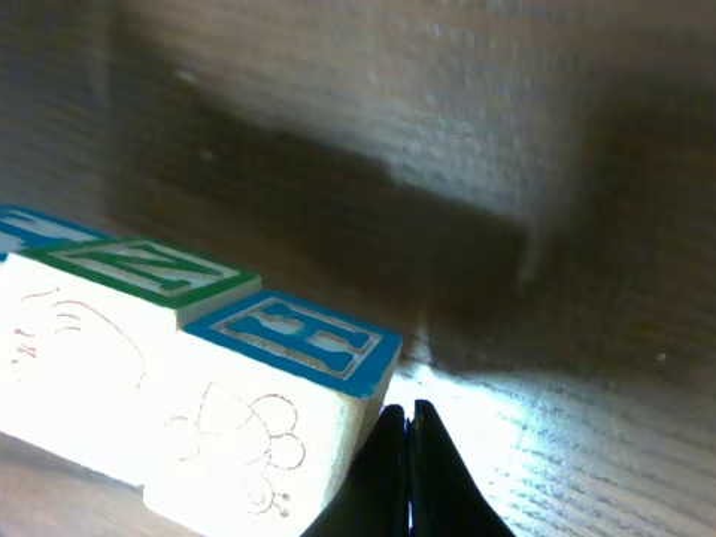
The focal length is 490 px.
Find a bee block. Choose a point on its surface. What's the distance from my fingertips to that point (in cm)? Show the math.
Where the fingertips would meet: pixel (397, 444), depth ≈ 9.5 cm
Bee block: pixel (112, 291), depth ≈ 7.2 cm
Ahead = object depth - fingertip depth = 7.2 - 9.5 = -2.3 cm
Right of the fingertips ≈ -4.3 cm
Down from the fingertips ≈ -3.1 cm
Total distance = √(ahead² + right² + down²) = √((-2.3)² + (-4.3)² + (-3.1)²) = 5.8 cm
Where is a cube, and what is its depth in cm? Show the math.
Location: (281, 366)
Opposite edges: (171, 389), (353, 450)
Apparent span = √((353 - 171)² + (450 - 389)²) = 192 px
Real span ≈ 2.9 cm
Depth = focal length · real span / apparent span = 490 · 2.9 / 192 = 7.4 cm
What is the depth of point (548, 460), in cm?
10.4
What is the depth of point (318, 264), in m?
0.109
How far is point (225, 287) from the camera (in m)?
0.087
